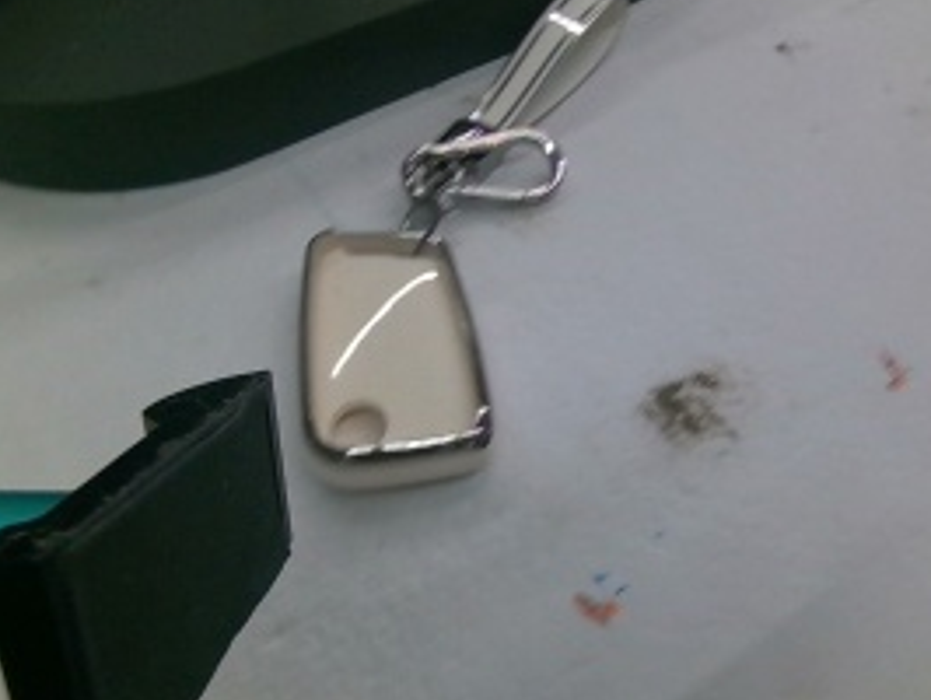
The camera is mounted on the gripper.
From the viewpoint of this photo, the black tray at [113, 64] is 245 mm away.
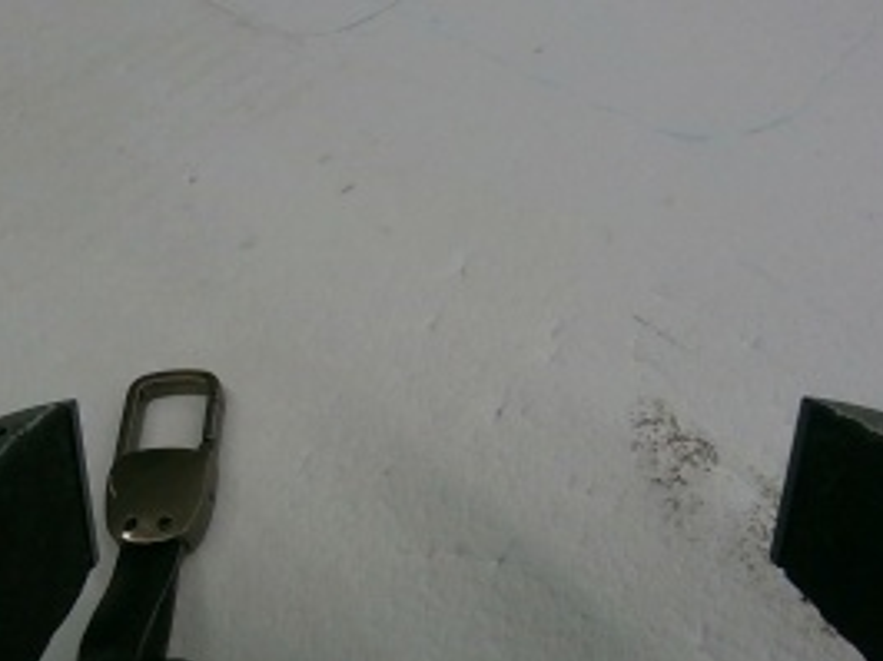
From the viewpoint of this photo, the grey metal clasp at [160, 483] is 143 mm away.
